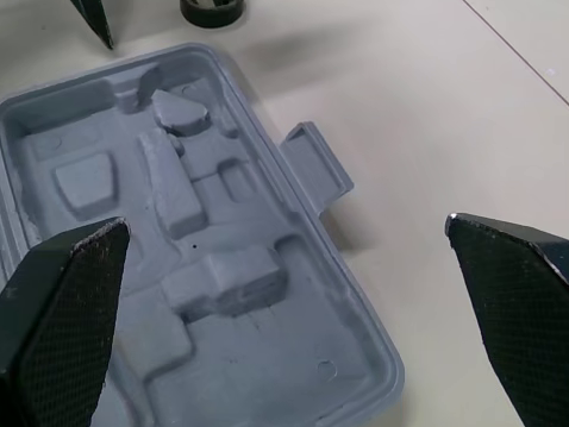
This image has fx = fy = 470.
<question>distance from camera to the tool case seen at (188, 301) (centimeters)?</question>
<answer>19.5</answer>
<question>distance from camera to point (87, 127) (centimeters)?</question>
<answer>22.9</answer>
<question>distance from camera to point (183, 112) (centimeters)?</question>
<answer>23.4</answer>
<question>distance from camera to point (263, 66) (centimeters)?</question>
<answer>27.0</answer>
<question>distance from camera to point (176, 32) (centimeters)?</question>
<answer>27.5</answer>
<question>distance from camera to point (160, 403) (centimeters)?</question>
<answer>17.7</answer>
